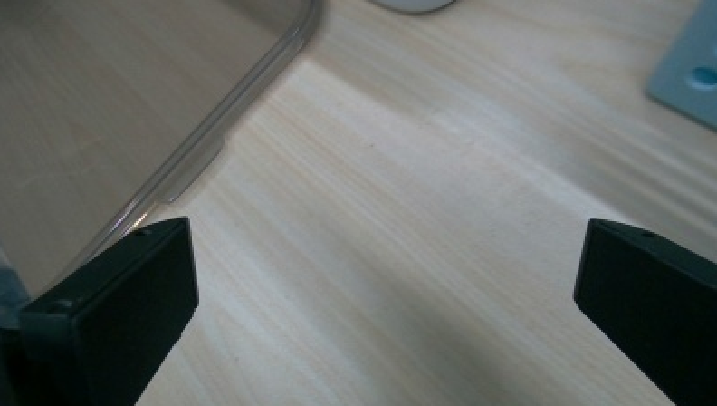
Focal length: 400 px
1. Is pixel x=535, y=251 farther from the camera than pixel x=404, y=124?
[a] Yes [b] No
[b] No
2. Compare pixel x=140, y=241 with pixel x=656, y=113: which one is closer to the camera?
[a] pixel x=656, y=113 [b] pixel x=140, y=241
[b] pixel x=140, y=241
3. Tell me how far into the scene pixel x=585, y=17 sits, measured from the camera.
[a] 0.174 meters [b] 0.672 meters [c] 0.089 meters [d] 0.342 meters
[a] 0.174 meters
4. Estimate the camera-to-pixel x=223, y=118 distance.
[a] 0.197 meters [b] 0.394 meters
[a] 0.197 meters
